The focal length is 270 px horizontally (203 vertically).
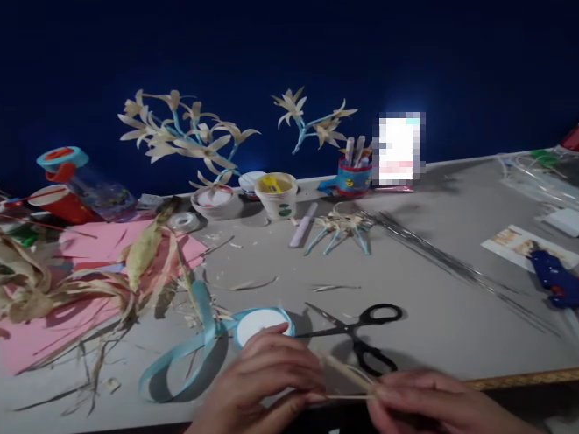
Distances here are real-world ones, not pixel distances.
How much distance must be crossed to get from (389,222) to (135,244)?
443 mm

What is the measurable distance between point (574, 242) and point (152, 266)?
26.18 inches

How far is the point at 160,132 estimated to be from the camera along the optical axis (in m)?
0.304

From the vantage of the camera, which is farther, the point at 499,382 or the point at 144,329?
the point at 144,329

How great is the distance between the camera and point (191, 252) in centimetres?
47.3

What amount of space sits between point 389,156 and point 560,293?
1.258ft

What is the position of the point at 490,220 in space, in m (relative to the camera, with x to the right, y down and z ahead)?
(0.336, 0.010, 0.460)

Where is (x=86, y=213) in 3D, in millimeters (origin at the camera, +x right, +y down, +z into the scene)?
(-415, -8, 558)

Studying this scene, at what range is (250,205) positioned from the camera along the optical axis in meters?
0.546

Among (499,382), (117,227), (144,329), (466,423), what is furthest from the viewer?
(117,227)

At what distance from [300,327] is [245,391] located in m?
0.169

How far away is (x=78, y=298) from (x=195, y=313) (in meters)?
0.194

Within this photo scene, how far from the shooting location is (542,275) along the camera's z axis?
36.7cm

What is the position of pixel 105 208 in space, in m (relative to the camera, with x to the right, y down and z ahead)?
(-0.368, -0.022, 0.547)

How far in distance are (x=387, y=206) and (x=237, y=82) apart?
45.9 cm

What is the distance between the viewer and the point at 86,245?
0.504 m

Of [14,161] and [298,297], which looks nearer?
[298,297]

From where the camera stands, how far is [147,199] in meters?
0.561

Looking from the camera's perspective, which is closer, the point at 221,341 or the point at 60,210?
the point at 221,341

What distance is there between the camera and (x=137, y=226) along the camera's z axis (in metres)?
0.541

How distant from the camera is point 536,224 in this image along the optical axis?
1.468 feet

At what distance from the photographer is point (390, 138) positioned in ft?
1.794

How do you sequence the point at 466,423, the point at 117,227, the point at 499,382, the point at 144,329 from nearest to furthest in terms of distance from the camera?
the point at 466,423, the point at 499,382, the point at 144,329, the point at 117,227
